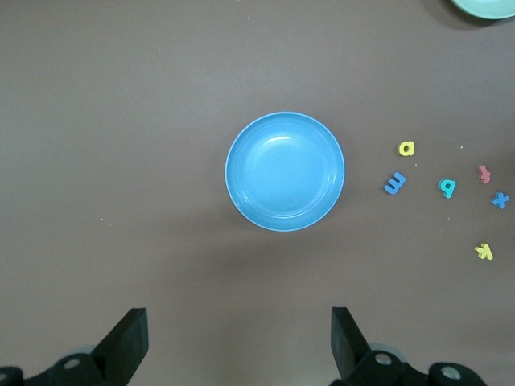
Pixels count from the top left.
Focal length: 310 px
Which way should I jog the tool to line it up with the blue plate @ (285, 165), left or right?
right

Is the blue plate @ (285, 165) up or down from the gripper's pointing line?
up

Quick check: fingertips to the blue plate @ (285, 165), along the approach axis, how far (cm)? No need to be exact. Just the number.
37

